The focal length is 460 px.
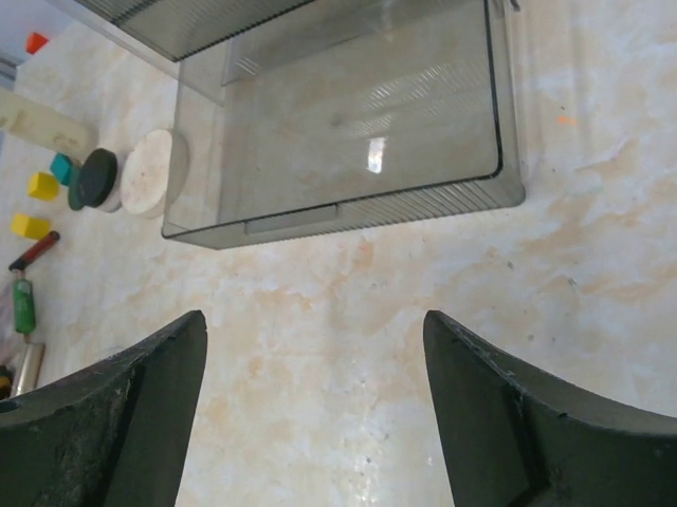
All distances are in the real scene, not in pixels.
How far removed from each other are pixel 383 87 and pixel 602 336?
200 millimetres

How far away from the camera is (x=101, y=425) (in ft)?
0.25

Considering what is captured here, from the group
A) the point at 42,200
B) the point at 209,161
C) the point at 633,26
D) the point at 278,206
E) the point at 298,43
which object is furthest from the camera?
the point at 42,200

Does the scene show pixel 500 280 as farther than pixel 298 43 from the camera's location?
No

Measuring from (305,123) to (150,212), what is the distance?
178mm

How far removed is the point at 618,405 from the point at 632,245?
158 millimetres

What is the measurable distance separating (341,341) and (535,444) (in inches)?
8.41

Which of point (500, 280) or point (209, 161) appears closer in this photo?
point (500, 280)

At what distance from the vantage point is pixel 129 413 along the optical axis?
0.09 m

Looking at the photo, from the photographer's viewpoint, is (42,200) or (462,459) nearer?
(462,459)

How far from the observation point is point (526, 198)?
0.24 metres

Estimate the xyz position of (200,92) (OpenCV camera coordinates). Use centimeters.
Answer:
(-12.5, -14.6, 41.1)

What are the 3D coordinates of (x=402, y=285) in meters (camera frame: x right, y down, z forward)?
(0.037, 0.019, 0.268)

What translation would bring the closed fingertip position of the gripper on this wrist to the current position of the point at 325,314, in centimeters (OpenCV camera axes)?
(-0.1, 1.8, 14.6)

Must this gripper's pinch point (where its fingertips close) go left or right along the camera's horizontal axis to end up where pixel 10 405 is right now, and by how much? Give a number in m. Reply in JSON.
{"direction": "left", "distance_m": 0.047}

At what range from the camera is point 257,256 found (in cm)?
33.9

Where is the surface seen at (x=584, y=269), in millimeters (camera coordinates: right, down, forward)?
(115, 8, 217)

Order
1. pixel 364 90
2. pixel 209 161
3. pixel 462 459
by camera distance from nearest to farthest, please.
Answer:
pixel 462 459, pixel 364 90, pixel 209 161

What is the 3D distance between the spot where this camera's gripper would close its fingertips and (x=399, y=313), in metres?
0.12

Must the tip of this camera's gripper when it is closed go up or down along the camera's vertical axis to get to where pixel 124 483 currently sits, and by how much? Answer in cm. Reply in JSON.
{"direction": "down", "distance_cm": 2.2}

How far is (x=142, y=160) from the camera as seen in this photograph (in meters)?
0.44

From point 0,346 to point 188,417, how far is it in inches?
22.16

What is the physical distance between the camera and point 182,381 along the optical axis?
0.393ft

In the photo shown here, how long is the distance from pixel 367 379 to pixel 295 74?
0.24 m

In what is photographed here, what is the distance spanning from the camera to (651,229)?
0.20 m

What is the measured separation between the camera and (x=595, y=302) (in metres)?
0.21

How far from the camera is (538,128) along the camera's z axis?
0.24m
